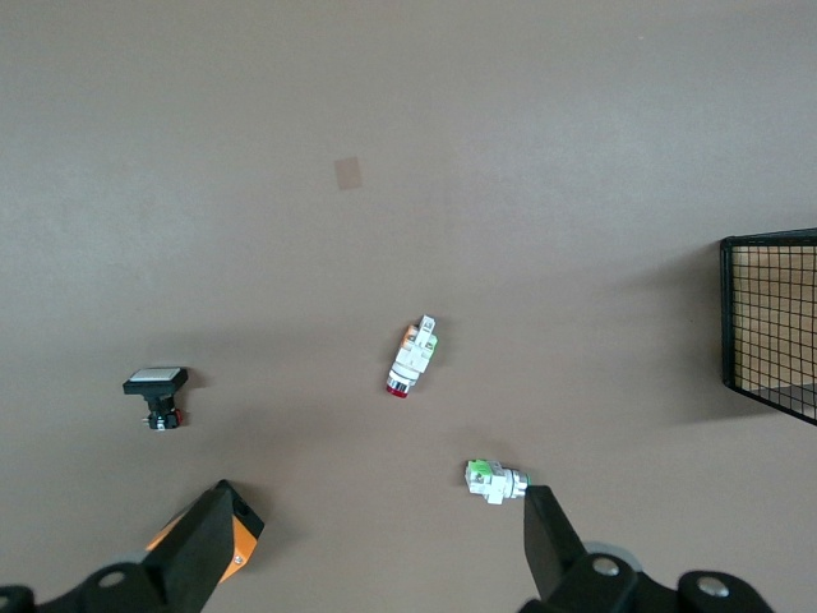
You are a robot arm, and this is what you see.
1. If I wanted my jaws lined up with the white cap at [156, 390], how far would I slide sideways, in mm? A rough figure will do. Don't use digits.
Two hundred thirty-six millimetres left.
2. Need the left-right offset of the red button at [411, 359] wrt the fingertips. Give it in mm. A rough figure will do. Don't use digits.
Nine millimetres right.
3. Looking at this photo, what's the depth of the white cap at [156, 390], in mm? A rough figure will do. Don't use digits.
Four hundred seventy-one millimetres.
